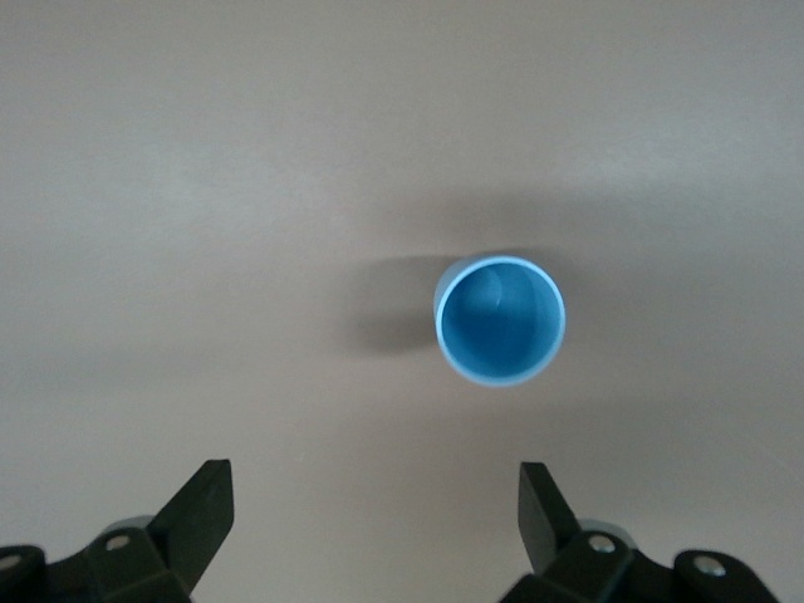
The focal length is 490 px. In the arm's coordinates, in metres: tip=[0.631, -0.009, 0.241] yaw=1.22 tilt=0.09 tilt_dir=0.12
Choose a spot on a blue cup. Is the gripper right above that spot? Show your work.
Blue cup: pixel (500, 319)
Going straight down, the gripper lands at: (381, 336)
Offset right in the image ≈ 0.093 m
Offset up in the image ≈ 0.014 m
Image right, in the arm's axes = (cos(yaw), sin(yaw)) = (cos(1.22), sin(1.22)) = (0.344, 0.939)
Image up, in the arm's axes = (-sin(yaw), cos(yaw)) = (-0.939, 0.344)
Move = offset right * image right + offset up * image up = 0.093 * (0.344, 0.939) + 0.014 * (-0.939, 0.344) = (0.019, 0.092) m
New position = tip + move = (0.631, -0.009) + (0.019, 0.092) = (0.650, 0.083) m
Distance to move = sqrt(0.019^2 + 0.092^2) = 0.094 m
Lined up (within 0.02 m)? 0.094 >= 0.02, so no
